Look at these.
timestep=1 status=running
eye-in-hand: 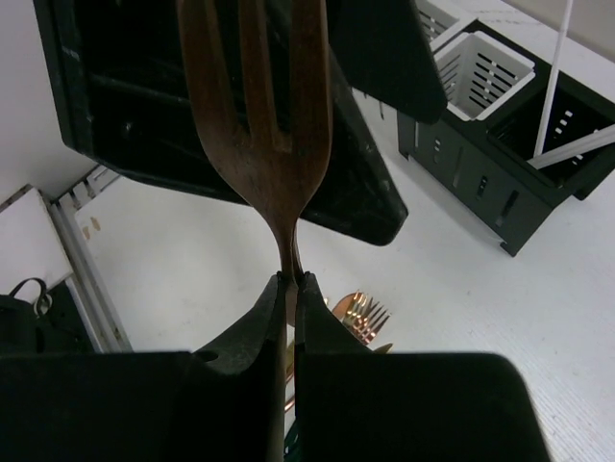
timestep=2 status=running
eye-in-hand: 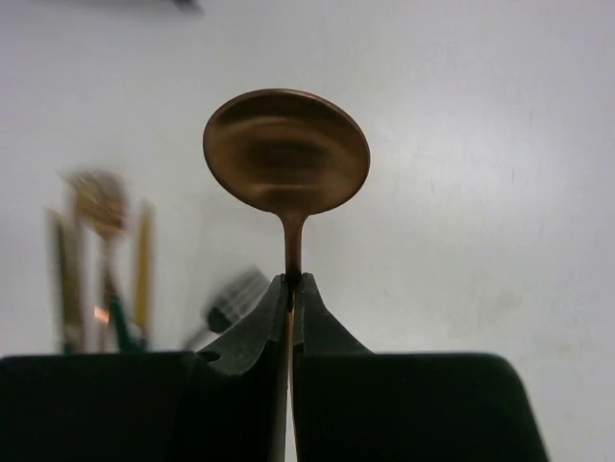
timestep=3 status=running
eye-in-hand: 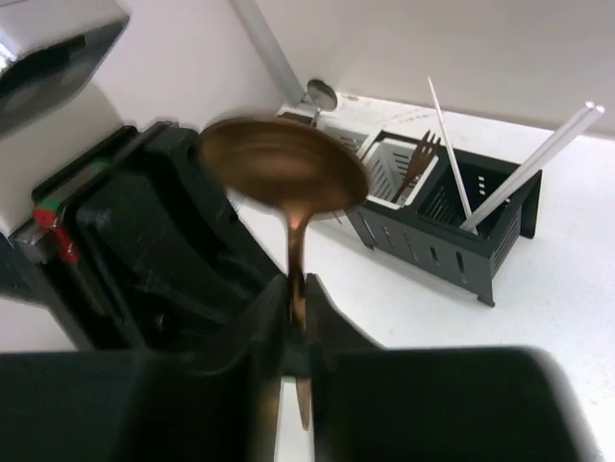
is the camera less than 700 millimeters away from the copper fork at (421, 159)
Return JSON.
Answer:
{"estimate": true}
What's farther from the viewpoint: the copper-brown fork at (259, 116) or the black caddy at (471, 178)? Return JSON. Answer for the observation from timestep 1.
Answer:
{"estimate": "black caddy"}
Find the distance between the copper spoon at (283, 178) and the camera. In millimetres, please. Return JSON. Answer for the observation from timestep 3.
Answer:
{"estimate_mm": 118}
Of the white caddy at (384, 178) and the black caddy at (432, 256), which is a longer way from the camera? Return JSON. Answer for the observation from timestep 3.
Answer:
{"estimate": "white caddy"}
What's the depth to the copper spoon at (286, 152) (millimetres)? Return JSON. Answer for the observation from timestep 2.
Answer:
{"estimate_mm": 113}
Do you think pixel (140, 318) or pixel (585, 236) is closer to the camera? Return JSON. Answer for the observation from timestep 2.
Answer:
{"estimate": "pixel (585, 236)"}
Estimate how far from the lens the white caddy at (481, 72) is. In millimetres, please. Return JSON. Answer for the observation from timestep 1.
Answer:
{"estimate_mm": 398}
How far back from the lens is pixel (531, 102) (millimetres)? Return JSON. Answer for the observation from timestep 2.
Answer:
{"estimate_mm": 279}
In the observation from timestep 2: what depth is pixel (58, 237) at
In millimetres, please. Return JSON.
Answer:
{"estimate_mm": 330}
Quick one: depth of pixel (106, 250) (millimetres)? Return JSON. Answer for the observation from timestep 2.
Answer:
{"estimate_mm": 326}
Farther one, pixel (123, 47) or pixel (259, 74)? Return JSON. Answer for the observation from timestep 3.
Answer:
{"estimate": "pixel (259, 74)"}
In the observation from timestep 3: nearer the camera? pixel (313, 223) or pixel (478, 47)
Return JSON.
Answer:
{"estimate": "pixel (478, 47)"}
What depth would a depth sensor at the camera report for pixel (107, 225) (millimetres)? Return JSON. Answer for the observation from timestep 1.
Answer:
{"estimate_mm": 565}
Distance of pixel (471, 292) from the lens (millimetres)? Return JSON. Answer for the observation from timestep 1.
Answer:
{"estimate_mm": 409}
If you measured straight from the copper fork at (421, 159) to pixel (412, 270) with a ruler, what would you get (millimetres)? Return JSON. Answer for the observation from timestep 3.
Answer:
{"estimate_mm": 152}
